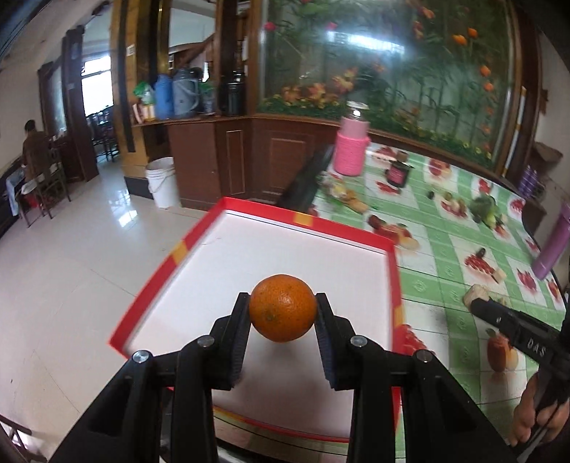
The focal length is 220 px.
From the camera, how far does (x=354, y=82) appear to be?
107.6 cm

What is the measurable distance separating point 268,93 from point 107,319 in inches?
66.02

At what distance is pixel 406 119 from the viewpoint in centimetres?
112.9

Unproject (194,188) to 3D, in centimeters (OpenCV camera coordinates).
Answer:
(-68.8, -33.1, 159.1)

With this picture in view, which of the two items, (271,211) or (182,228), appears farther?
(182,228)

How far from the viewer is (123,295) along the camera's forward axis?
3.295 ft

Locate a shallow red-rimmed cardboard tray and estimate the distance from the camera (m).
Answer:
(392, 271), 0.262 m

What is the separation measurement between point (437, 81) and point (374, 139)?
2.082ft

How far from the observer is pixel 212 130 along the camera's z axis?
1.263 meters

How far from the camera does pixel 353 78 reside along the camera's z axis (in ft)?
3.486

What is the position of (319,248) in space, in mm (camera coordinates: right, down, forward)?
(48, 24, 303)

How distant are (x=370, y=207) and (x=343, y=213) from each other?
6.6 centimetres

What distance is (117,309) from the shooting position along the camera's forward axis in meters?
0.925

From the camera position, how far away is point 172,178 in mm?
1614

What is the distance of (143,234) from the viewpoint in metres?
1.434

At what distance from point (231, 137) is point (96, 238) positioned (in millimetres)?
1371

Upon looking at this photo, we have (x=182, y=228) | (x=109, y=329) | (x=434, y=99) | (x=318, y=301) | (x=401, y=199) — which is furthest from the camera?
(x=182, y=228)

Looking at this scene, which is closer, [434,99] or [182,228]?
[434,99]
